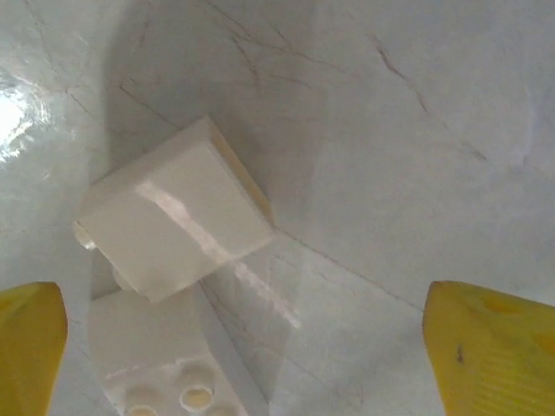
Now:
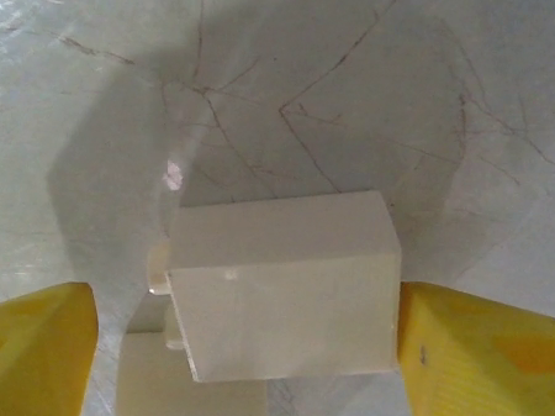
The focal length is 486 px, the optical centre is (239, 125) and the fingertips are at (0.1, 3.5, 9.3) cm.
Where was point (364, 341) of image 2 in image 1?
[235, 221]
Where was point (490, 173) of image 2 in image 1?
[284, 84]
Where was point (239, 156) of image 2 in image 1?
[109, 128]
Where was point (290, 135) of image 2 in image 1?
[134, 101]
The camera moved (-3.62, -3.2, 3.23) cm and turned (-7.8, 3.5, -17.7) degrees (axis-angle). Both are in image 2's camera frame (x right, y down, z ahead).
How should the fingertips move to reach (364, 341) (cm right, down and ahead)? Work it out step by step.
Match in image 1: (235, 221)
Lens distortion: small
With the camera's turn undone = (235, 221) rotated by (7.8, -3.5, 17.7) degrees = (187, 145)
Shift in y = 145 - 341 = -196 px
Pixels from centre = 145 - 125 = 20 px
Depth = (focal length * move down - pixels from centre * move ahead) / shift = (486 * (-3.2) - 20 * 3.23) / (-196) = (-1555.2 - 64.6) / (-196) = -1619.8 / (-196) = 8.3 cm
Right of the camera = (x - centre x) * depth / focal length = (364 - 239) * 8.3 / 486 = 2.1 cm
Down from the camera = (y - centre y) * depth / focal length = (341 - 125) * 8.3 / 486 = 3.7 cm
From the fingertips = (right, down, depth) - fingertips = (2.1, 3.7, 8.3) - (0.1, 3.5, 9.3) = (2.0, 0.2, -1.0) cm
If I closed now, would that point be between the fingertips? maybe
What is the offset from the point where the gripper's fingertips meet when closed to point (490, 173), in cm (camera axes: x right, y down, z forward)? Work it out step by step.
Match in image 1: (284, 84)
Lens distortion: small
With the camera's turn undone = (284, 84) rotated by (7.8, -3.5, 17.7) degrees = (276, 29)
Shift in x = 276 - 490 = -214 px
Pixels from centre = 276 - 239 = 37 px
Depth = (focal length * move right - pixels from centre * move ahead) / shift = (486 * (-3.62) - 37 * 3.23) / (-214) = (-1759.32 - 119.51) / (-214) = -1878.83 / (-214) = 8.8 cm
Right of the camera = (x - centre x) * depth / focal length = (490 - 239) * 8.8 / 486 = 4.5 cm
Down from the camera = (y - centre y) * depth / focal length = (173 - 125) * 8.8 / 486 = 0.9 cm
From the fingertips = (right, down, depth) - fingertips = (4.5, 0.9, 8.8) - (0.1, 3.5, 9.3) = (4.4, -2.6, -0.5) cm
If I closed now, would that point be between the fingertips? no
